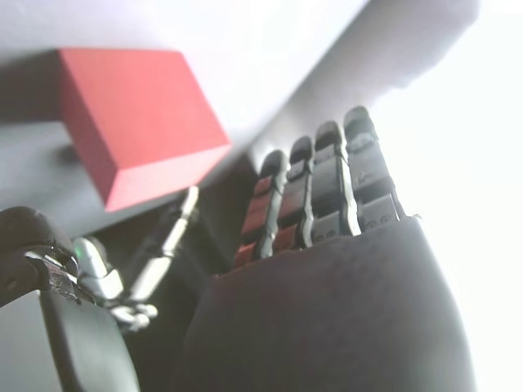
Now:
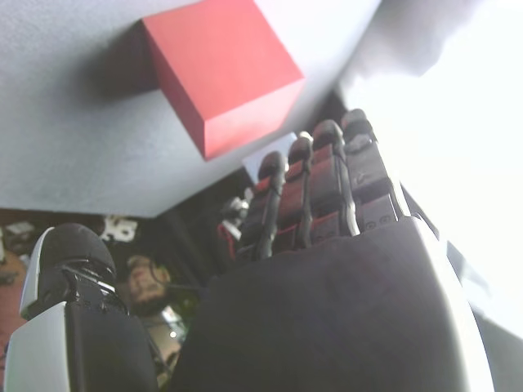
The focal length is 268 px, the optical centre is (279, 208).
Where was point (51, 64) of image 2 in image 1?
out of view
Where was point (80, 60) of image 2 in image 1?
out of view
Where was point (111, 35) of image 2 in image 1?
[16, 56]
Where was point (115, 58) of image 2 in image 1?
[14, 80]
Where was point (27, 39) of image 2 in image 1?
out of view
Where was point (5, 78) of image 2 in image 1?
out of view
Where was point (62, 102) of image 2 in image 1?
out of view
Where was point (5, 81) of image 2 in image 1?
out of view
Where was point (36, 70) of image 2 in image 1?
out of view
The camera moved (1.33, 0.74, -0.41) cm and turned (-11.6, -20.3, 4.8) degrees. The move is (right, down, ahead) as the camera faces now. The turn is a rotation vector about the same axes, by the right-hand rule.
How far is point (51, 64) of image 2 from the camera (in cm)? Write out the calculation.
Match in image 1: out of view, so can't triangulate
Estimated depth: about 20.6 cm
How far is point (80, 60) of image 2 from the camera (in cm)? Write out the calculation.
Match in image 1: out of view, so can't triangulate
Estimated depth: about 21.9 cm
